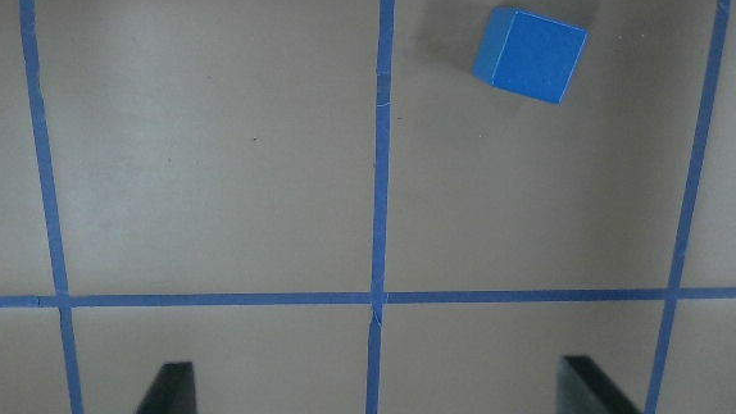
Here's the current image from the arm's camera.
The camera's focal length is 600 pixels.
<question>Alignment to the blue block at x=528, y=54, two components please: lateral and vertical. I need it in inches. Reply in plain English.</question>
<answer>The planar move that aligns the end effector with the blue block at x=528, y=54 is 4.4 inches to the right and 3.9 inches up.</answer>
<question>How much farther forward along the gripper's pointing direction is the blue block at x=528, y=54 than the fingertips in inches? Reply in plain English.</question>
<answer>Along the tool axis, the blue block at x=528, y=54 sits beyond the tool tip by 8.8 inches.</answer>
